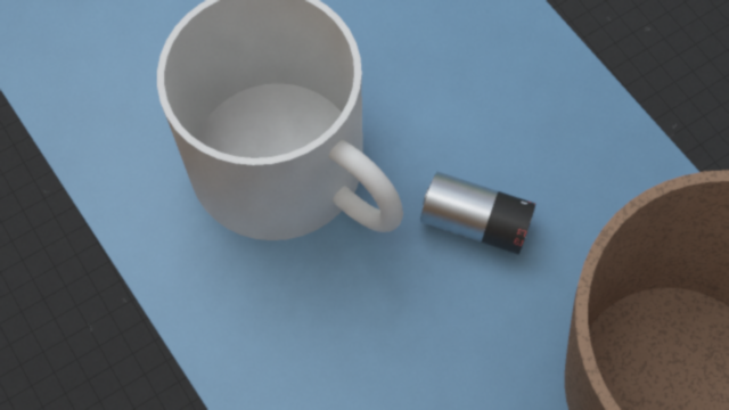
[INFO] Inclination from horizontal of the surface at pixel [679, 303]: 0 degrees
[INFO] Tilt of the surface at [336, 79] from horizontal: 90 degrees
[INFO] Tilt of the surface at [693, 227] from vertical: 7 degrees
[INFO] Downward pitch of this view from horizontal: 67 degrees
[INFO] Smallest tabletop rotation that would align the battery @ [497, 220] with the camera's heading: 69 degrees
